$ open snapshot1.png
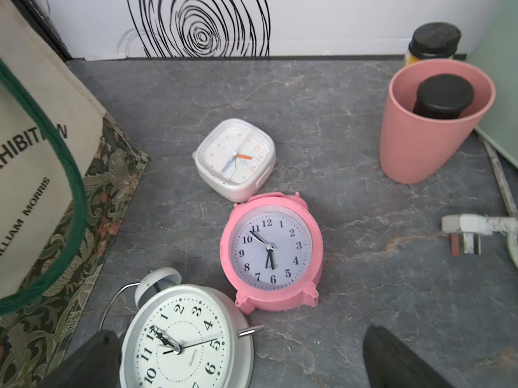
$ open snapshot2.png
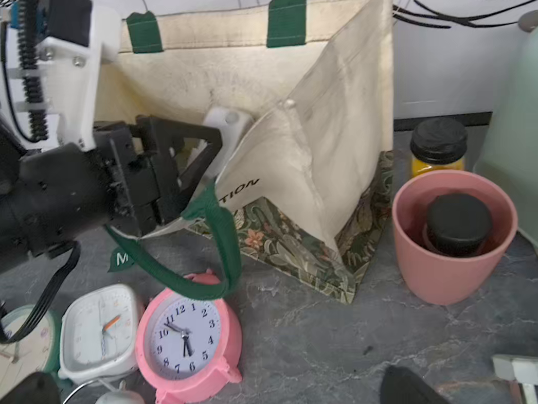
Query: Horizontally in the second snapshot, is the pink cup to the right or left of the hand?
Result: right
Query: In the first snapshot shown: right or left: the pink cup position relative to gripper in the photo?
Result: right
